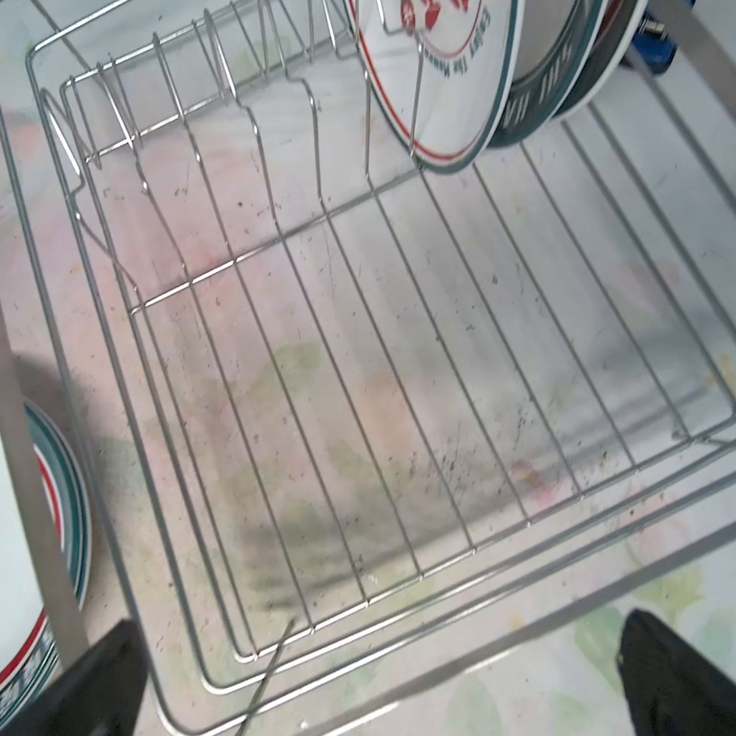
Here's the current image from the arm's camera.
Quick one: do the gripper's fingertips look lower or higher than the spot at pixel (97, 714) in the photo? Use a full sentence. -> The gripper's fingertips are higher in the photo.
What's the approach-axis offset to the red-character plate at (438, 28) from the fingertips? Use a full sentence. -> For the fingertips to be even with the red-character plate at (438, 28), the arm must advance 22.5 cm.
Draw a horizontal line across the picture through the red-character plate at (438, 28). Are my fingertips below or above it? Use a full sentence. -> The fingertips appear below the red-character plate at (438, 28) in the picture.
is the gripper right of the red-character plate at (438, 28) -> no
